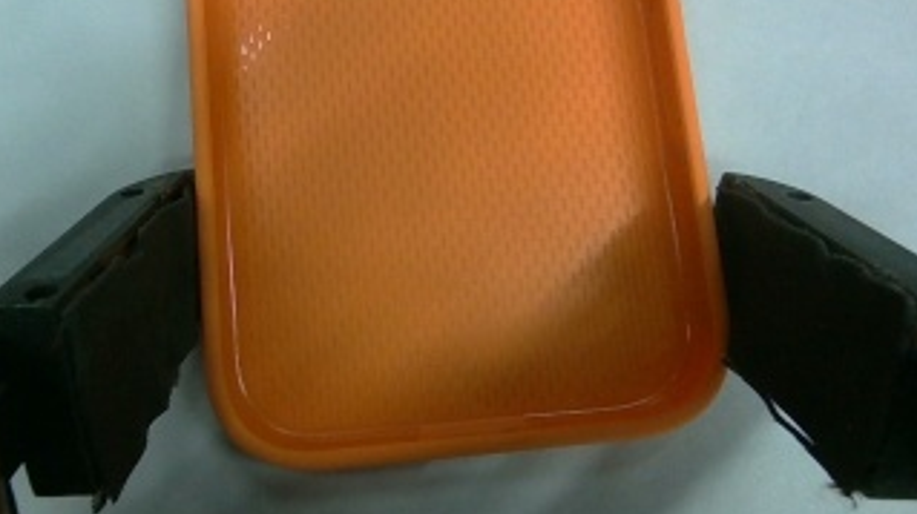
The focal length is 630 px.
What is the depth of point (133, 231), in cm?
7.5
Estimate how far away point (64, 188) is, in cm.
10.2
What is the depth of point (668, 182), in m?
0.090
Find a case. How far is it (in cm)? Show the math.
Pixel: (449, 130)
Opposite edges: (198, 159), (700, 135)
Size in the image = √((700 − 198)² + (159 − 135)²) = 503 px
True size ≈ 7.1 cm
Depth = focal length × true size ÷ size in the image = 630 × 7.1 ÷ 503 = 8.9 cm
